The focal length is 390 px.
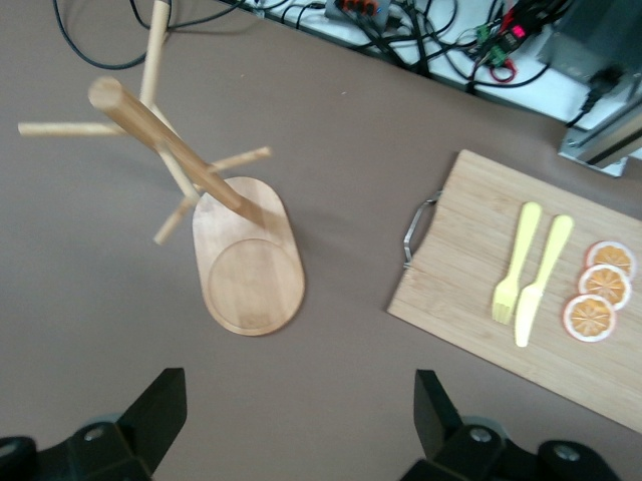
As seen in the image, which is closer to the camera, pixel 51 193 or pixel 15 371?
pixel 15 371

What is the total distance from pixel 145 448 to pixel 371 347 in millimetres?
406

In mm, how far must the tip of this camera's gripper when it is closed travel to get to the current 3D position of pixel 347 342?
348

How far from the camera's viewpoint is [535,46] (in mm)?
555

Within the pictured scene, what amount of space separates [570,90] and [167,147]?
540 mm

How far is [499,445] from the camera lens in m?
0.101

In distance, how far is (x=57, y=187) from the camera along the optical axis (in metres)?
0.576

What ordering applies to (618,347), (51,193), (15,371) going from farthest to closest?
(51,193) > (15,371) > (618,347)

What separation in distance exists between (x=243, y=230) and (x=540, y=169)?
406mm

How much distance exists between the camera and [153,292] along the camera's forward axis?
53.7 cm

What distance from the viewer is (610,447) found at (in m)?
0.459

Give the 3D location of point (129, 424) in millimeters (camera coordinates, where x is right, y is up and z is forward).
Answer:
(-58, -53, 114)

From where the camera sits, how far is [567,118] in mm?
530

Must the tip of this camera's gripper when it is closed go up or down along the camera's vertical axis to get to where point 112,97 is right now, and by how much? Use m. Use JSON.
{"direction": "up", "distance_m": 0.163}

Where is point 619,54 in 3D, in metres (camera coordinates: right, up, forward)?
(0.372, 0.240, 0.487)

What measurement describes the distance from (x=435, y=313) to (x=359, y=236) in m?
0.138

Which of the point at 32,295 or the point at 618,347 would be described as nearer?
the point at 618,347

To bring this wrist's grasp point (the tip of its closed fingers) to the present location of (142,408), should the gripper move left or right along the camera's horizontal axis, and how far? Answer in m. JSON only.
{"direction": "left", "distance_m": 0.045}

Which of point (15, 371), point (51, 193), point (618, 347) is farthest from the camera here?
point (51, 193)

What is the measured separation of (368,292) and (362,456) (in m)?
0.204

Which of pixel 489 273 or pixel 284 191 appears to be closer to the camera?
pixel 489 273

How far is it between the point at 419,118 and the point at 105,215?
0.471m

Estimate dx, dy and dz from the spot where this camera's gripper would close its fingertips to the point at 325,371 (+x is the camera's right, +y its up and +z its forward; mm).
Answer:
(12, -101, 336)

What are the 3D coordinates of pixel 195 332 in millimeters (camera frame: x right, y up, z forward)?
(-174, -118, 523)

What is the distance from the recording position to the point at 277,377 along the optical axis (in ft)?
1.654

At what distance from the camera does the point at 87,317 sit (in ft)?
1.768

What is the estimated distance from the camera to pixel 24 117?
1.972 ft
